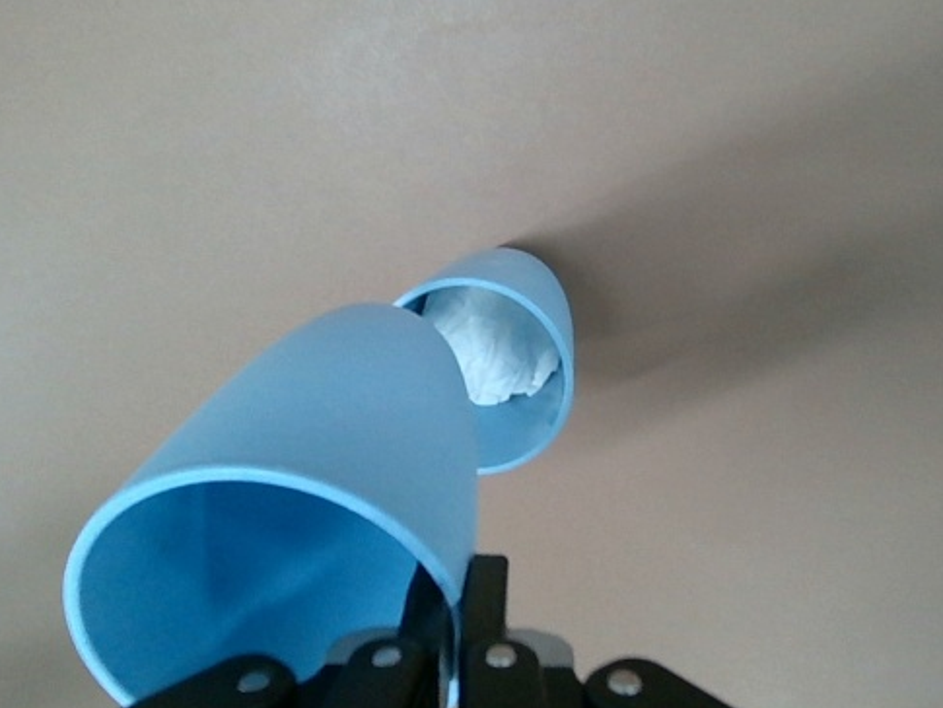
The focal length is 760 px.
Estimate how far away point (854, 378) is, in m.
0.37
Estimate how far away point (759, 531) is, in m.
0.40
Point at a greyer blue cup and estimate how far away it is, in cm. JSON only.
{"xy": [275, 530], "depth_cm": 19.8}
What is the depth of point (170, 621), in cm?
16.0
